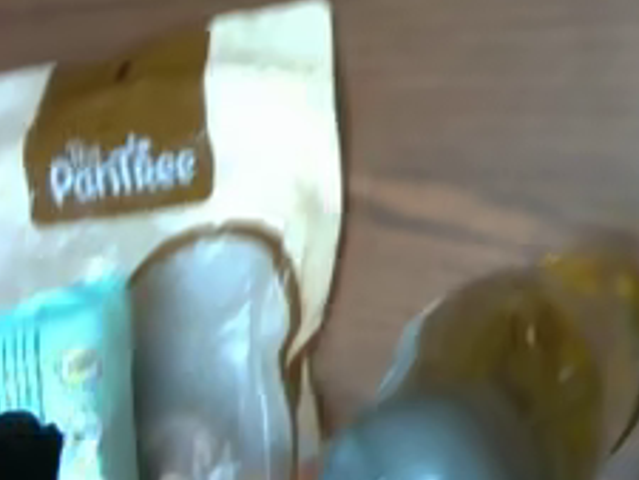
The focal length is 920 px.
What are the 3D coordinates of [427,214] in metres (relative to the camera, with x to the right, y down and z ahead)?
(0.036, -0.008, 0.307)

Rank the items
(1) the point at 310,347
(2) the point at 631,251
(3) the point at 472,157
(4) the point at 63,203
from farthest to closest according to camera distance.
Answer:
(4) the point at 63,203
(1) the point at 310,347
(3) the point at 472,157
(2) the point at 631,251

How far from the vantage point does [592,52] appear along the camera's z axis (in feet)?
0.93

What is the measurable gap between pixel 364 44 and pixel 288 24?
0.03 m

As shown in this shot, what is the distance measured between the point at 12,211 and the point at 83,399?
0.283 feet

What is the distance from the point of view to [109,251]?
0.34 m

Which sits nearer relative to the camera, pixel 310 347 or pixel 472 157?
pixel 472 157

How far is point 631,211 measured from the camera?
278mm

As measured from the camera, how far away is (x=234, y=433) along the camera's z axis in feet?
1.00

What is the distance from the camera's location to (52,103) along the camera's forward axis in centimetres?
35.3

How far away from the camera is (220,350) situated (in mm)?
315

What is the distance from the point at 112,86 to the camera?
342mm

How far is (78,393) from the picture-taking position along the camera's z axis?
11.67 inches

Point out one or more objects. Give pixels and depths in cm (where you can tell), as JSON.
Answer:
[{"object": "brown-and-cream snack pouch", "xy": [168, 163], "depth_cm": 33.0}, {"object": "yellow bottle", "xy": [552, 333]}]

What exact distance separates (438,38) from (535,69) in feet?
0.12

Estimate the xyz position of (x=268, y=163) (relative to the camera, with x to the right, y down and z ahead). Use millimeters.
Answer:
(-16, -26, 316)

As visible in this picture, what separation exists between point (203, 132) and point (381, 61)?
0.06 metres

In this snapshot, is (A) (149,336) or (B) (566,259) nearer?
(B) (566,259)
